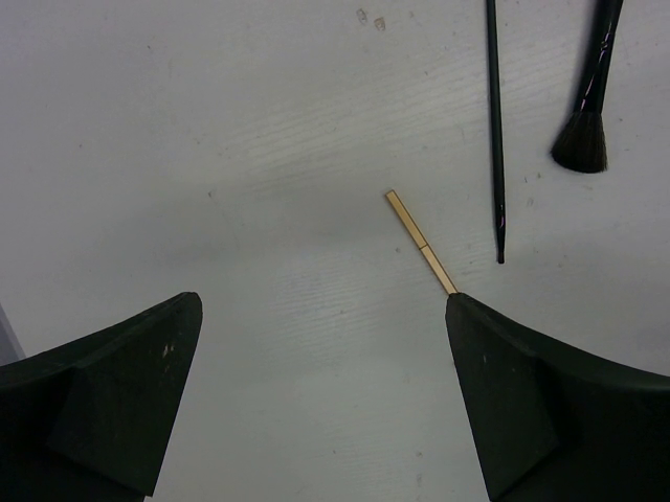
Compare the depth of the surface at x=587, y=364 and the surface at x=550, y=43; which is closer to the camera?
The surface at x=587, y=364.
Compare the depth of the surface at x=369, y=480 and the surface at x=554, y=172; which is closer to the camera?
The surface at x=554, y=172.
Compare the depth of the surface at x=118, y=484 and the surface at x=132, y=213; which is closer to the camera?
The surface at x=118, y=484.
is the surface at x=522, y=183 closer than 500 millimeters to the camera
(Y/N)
Y.
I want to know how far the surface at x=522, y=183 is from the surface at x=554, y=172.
19 millimeters.
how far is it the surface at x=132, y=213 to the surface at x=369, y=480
254 millimeters.
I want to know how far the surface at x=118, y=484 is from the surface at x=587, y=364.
107 millimeters.
